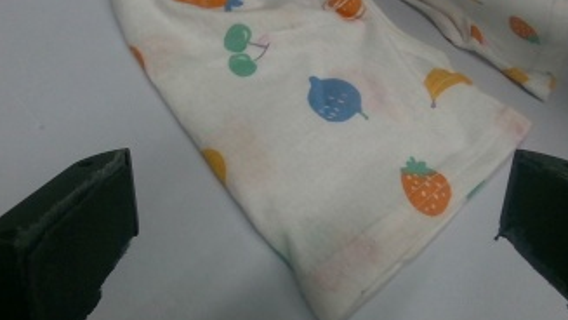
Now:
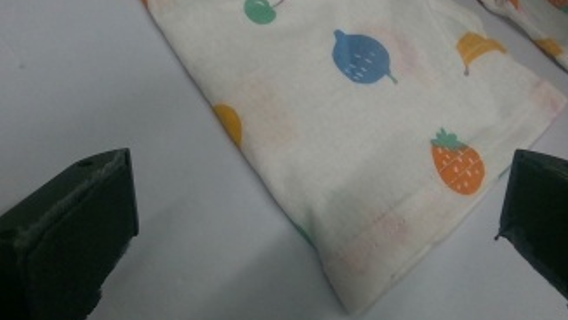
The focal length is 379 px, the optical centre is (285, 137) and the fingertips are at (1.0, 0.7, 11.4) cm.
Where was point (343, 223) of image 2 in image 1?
[316, 246]
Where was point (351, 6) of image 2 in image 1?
[325, 54]
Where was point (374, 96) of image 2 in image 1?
[347, 132]
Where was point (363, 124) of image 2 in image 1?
[337, 158]
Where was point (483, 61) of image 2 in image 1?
[450, 94]
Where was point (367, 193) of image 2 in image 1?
[340, 219]
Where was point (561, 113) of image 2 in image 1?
[527, 136]
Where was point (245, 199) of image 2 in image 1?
[230, 229]
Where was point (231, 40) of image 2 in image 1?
[217, 93]
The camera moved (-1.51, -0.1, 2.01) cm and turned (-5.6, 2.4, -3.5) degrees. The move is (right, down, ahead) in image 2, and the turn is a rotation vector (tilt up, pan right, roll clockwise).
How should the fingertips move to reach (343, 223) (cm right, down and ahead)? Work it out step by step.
In image 1: (316, 246)
Lens distortion: small
With the camera's turn undone = (316, 246) rotated by (5.6, -2.4, 3.5) degrees = (294, 208)
Shift in x = 294 - 343 = -49 px
Pixels from centre = 294 - 285 = 9 px
Depth = (focal length * move right - pixels from centre * move ahead) / shift = (379 * (-1.51) - 9 * 2.01) / (-49) = (-572.29 - 18.09) / (-49) = -590.38 / (-49) = 12.0 cm
Right of the camera = (x - centre x) * depth / focal length = (343 - 285) * 12.0 / 379 = 1.8 cm
Down from the camera = (y - centre y) * depth / focal length = (223 - 137) * 12.0 / 379 = 2.7 cm
From the fingertips = (right, down, depth) - fingertips = (1.8, 2.7, 12.0) - (1.0, 0.7, 11.4) = (0.8, 2.0, 0.6) cm
Would closing now pinch that exact spot? no
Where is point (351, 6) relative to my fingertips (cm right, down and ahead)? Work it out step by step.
In image 1: (325, 54)
Lens distortion: small
With the camera's turn undone = (325, 54) rotated by (5.6, -2.4, 3.5) degrees = (316, 17)
Shift in x = 316 - 351 = -35 px
Pixels from centre = 316 - 285 = 31 px
Depth = (focal length * move right - pixels from centre * move ahead) / shift = (379 * (-1.51) - 31 * 2.01) / (-35) = (-572.29 - 62.31) / (-35) = -634.6 / (-35) = 18.1 cm
Right of the camera = (x - centre x) * depth / focal length = (351 - 285) * 18.1 / 379 = 3.2 cm
Down from the camera = (y - centre y) * depth / focal length = (6 - 137) * 18.1 / 379 = -6.3 cm
From the fingertips = (right, down, depth) - fingertips = (3.2, -6.3, 18.1) - (1.0, 0.7, 11.4) = (2.2, -7.0, 6.7) cm
Would closing now pinch that exact spot? no
